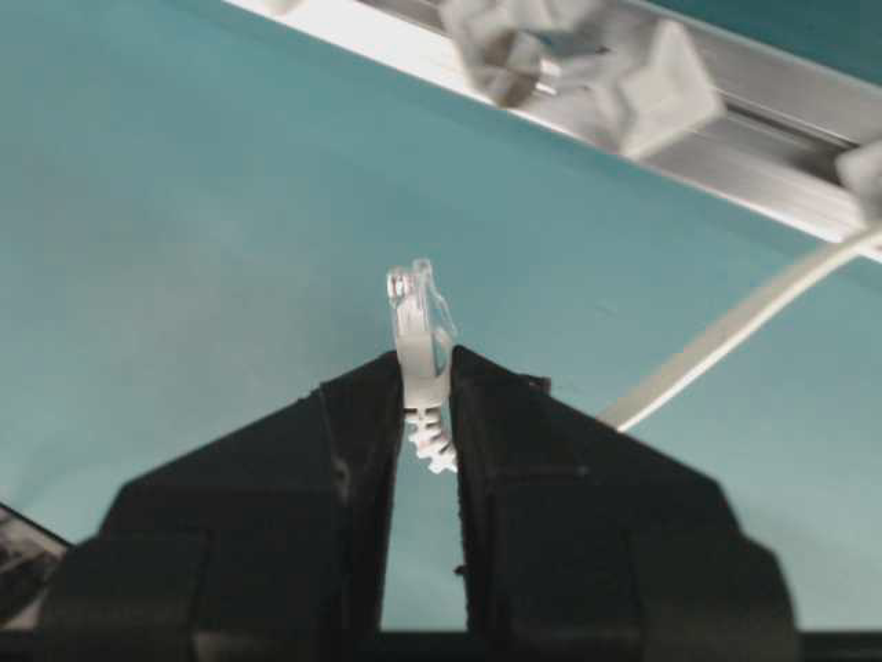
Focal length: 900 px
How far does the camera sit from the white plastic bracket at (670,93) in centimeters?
17.2 centimetres
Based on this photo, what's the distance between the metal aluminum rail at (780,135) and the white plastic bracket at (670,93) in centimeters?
2.4 centimetres
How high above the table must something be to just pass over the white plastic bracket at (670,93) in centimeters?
3.6 centimetres
